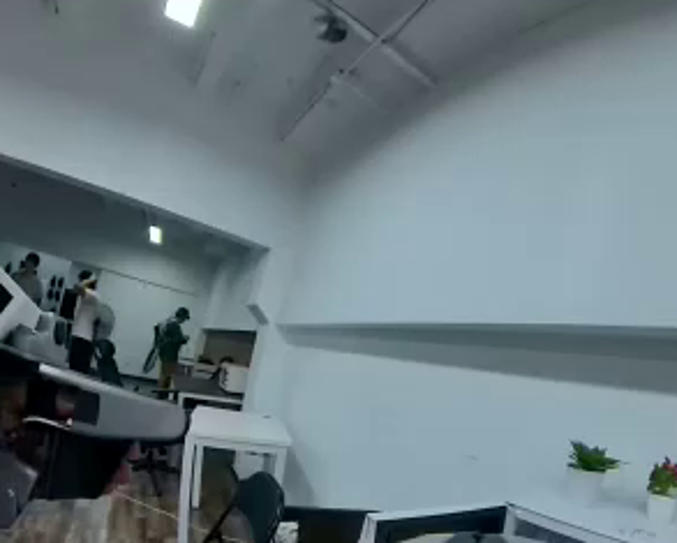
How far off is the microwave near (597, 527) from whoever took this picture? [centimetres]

Roughly 44cm from the viewpoint.

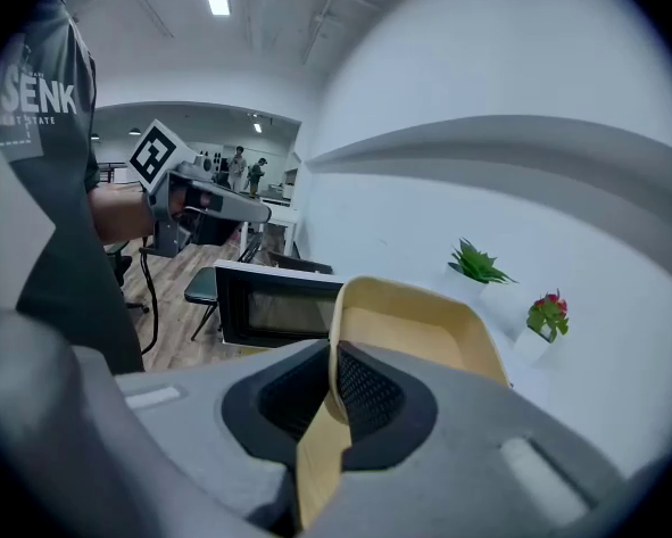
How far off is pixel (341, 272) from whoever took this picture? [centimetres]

Roughly 130cm from the viewpoint.

